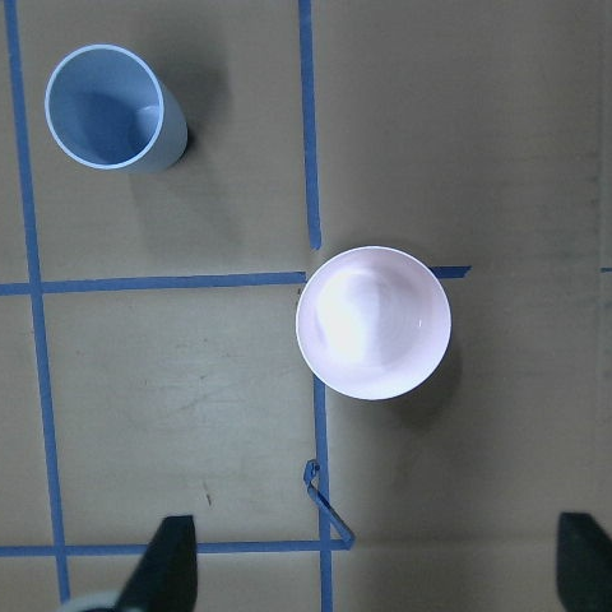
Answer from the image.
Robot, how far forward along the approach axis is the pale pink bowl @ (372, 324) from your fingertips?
0.338 m
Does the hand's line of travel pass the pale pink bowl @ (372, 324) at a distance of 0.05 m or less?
yes
